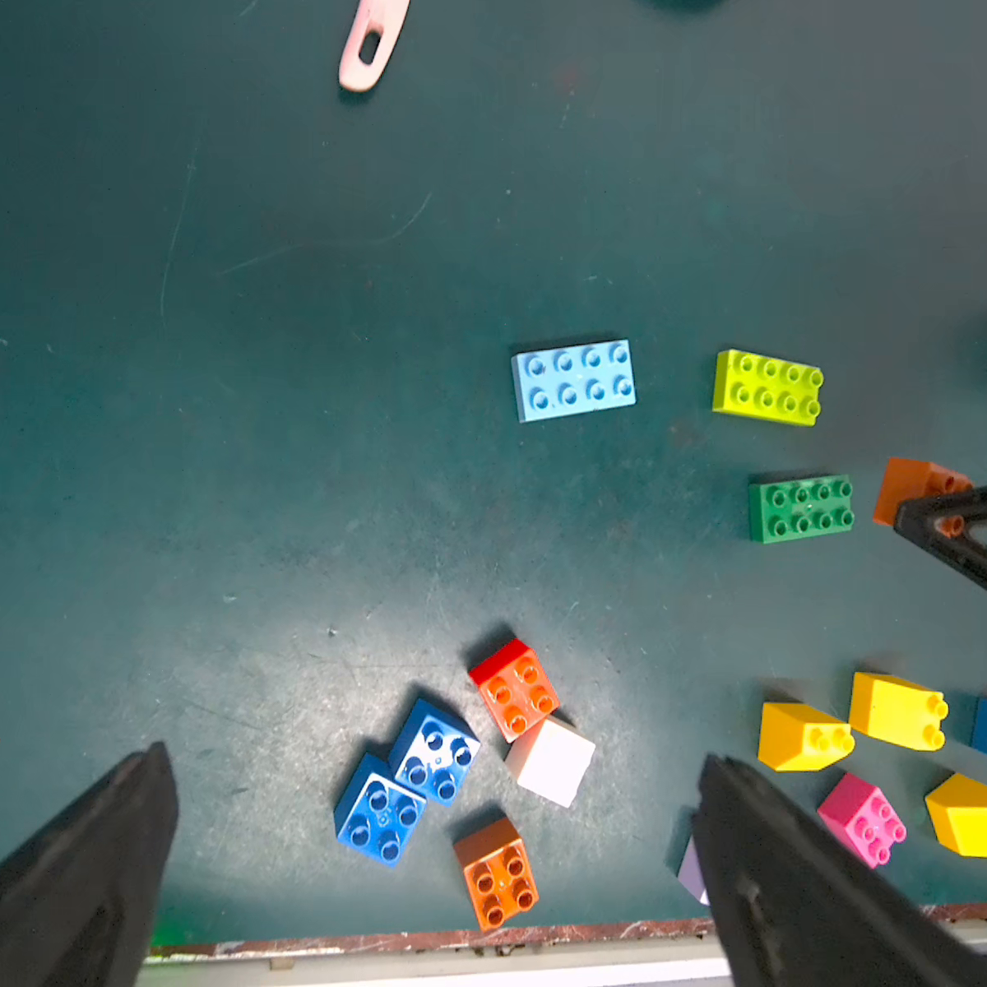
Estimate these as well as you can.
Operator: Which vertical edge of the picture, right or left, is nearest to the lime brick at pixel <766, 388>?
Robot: right
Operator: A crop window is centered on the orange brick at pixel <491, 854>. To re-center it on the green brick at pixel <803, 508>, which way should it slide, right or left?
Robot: right
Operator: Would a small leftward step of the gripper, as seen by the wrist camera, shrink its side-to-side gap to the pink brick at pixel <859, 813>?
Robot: no
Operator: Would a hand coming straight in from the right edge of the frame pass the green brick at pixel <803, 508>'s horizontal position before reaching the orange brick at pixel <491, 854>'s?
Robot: yes
